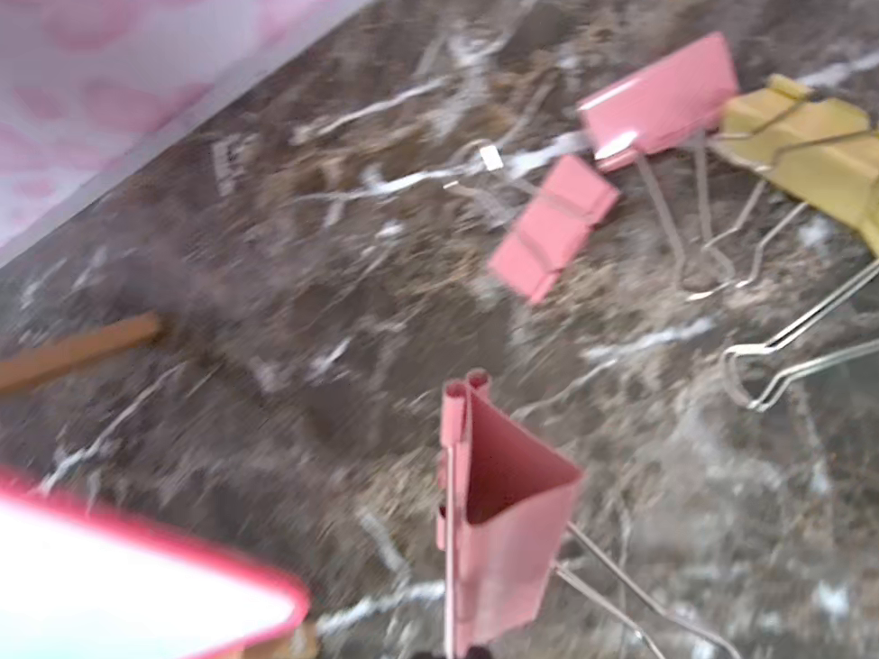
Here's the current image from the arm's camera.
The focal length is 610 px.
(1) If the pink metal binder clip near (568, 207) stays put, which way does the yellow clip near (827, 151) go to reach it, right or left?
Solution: left
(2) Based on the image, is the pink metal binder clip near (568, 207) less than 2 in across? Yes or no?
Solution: yes
